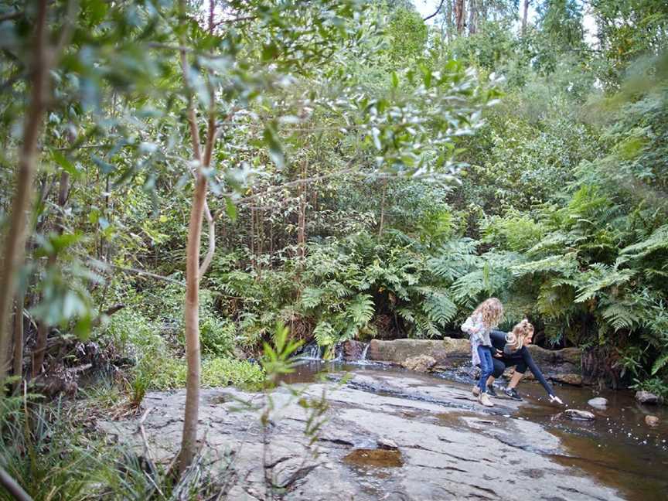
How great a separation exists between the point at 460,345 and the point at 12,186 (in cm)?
854

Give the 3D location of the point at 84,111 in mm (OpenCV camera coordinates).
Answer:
(-1128, -628, 2406)

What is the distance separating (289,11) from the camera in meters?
3.00

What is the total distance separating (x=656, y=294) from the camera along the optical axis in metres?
7.98

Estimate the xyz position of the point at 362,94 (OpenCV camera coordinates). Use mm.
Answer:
(157, -866, 2957)

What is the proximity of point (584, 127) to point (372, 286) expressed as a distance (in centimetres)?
580

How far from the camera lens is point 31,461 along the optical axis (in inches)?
111

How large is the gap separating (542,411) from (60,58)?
7.11m

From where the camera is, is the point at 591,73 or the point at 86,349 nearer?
the point at 86,349

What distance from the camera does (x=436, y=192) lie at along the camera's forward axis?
12.5 metres

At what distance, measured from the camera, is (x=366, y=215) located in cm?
1206

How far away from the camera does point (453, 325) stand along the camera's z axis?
11.6 metres

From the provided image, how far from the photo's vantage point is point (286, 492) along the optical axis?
289cm

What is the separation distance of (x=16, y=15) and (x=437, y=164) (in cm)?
190

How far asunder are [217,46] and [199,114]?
1.62 m

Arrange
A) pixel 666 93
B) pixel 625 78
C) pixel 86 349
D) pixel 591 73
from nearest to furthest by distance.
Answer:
pixel 625 78
pixel 666 93
pixel 86 349
pixel 591 73

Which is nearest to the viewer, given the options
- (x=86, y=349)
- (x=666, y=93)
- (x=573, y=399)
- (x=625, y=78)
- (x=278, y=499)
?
(x=625, y=78)

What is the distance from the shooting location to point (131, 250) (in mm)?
7281

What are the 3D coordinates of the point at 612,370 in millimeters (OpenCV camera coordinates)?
(4497, 1940, 8586)

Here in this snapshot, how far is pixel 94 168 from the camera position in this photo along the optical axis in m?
3.82

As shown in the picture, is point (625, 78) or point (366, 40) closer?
point (625, 78)

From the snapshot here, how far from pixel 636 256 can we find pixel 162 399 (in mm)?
6846
